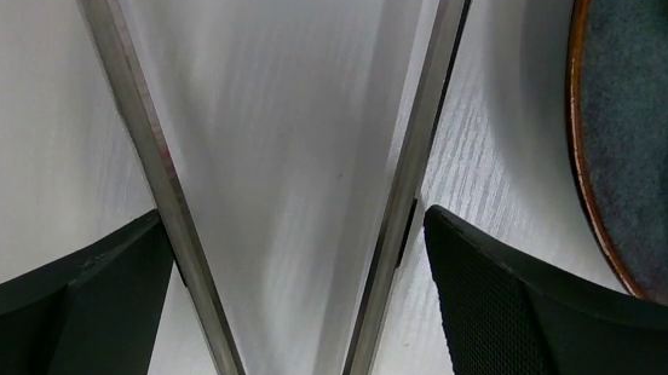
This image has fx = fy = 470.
With respect to the fingers, the plate at (595, 109) is located on the right.
In camera coordinates, the plate at (595, 109) has a depth of 12.3 centimetres.
